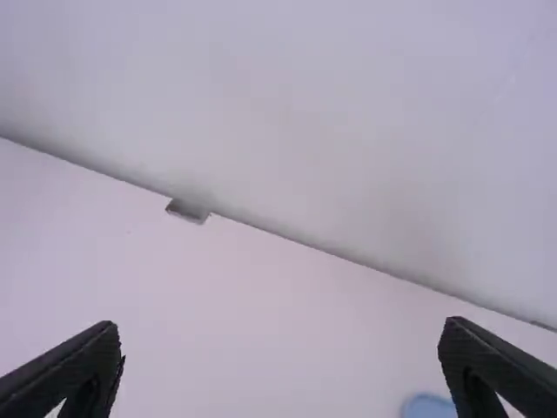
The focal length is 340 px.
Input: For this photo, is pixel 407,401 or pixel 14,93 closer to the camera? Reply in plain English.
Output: In the comparison between pixel 407,401 and pixel 14,93, the closer to the camera is pixel 407,401.
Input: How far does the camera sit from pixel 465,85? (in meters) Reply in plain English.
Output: From where the picture was taken, pixel 465,85 is about 0.339 m away.
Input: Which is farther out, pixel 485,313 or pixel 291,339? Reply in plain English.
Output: Of pixel 485,313 and pixel 291,339, the more distant from the viewpoint is pixel 485,313.
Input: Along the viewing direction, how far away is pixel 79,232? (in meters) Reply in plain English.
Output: The distance between the lens and pixel 79,232 is 0.475 m.
